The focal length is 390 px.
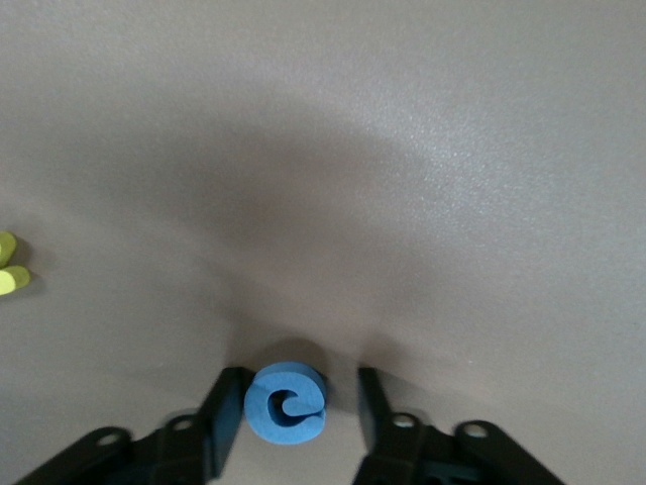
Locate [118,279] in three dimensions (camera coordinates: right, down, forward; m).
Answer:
(-0.077, 0.013, 0.146)

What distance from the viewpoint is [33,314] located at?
14.9 centimetres

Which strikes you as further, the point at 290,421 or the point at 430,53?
the point at 290,421

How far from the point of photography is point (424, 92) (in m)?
0.130

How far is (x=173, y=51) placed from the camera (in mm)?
129

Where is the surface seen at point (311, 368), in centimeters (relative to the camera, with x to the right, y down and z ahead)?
(-0.5, 4.8, 15.1)

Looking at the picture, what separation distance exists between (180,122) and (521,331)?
0.145 metres

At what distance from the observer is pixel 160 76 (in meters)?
0.131

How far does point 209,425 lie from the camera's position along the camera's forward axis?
0.393 ft

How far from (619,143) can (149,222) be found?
166 millimetres

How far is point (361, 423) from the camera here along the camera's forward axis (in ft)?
0.474

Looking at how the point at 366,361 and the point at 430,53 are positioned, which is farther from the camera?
the point at 366,361

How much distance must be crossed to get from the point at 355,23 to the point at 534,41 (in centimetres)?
5.9

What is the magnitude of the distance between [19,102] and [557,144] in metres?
0.186

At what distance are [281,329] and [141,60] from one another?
10.6 cm

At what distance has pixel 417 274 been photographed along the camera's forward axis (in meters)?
0.143

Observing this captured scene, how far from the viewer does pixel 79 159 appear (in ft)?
0.449

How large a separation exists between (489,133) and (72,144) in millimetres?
145

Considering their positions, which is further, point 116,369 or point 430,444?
point 116,369

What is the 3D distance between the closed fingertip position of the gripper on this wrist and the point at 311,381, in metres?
0.022

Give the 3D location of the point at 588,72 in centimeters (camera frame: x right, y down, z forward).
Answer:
(8.7, -5.7, 12.8)

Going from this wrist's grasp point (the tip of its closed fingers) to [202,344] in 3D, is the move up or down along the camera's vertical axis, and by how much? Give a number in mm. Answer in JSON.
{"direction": "up", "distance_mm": 21}

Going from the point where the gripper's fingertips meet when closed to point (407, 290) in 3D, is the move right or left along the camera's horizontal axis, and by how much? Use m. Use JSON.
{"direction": "right", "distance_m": 0.041}

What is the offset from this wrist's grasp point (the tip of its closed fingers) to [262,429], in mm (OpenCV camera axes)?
(-13, 11, -15)

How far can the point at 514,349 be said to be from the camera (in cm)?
14.8
